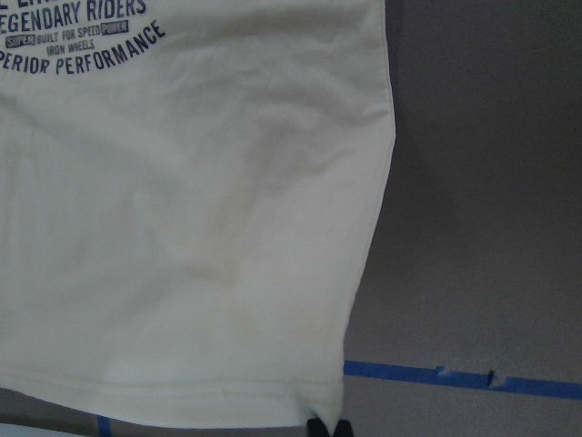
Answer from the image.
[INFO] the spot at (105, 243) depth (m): 0.28
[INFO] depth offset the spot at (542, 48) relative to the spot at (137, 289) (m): -0.05
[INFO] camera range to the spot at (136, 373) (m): 0.26
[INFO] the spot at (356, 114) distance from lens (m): 0.24
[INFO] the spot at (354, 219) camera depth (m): 0.24
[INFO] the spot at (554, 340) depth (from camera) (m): 0.24
